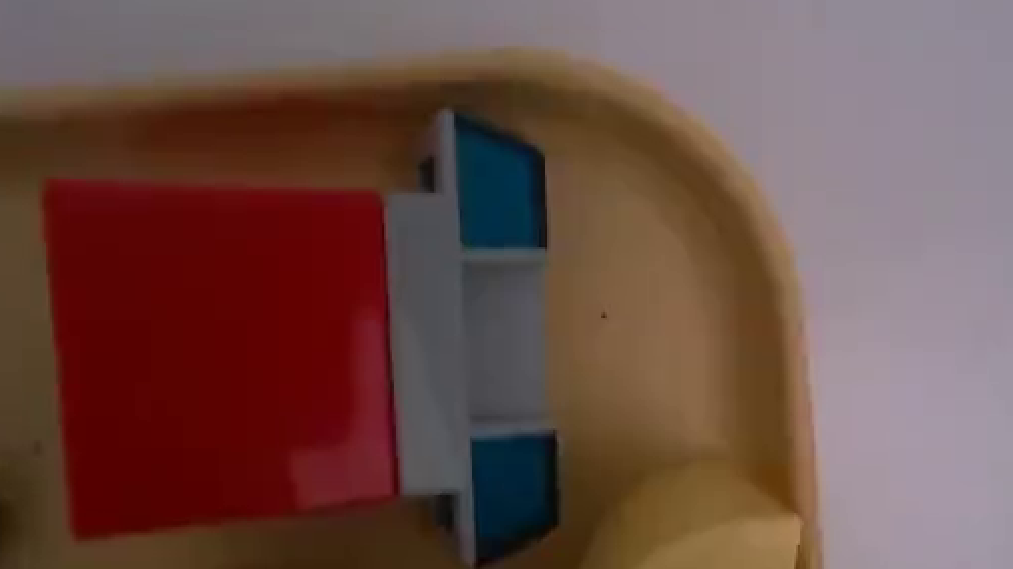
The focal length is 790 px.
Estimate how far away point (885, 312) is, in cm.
10.7
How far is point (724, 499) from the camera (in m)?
0.083
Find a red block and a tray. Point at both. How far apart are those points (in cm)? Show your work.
Red block: pixel (220, 312), depth ≈ 7.5 cm
Tray: pixel (674, 308), depth ≈ 10.0 cm
Gap across the image ≈ 4.6 cm
Depth gap = 10.0 - 7.5 = 2.5 cm
Total distance = √(gap across the image² + depth gap²) = √(4.6² + 2.5²) = 5.2 cm
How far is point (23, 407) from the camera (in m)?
0.099
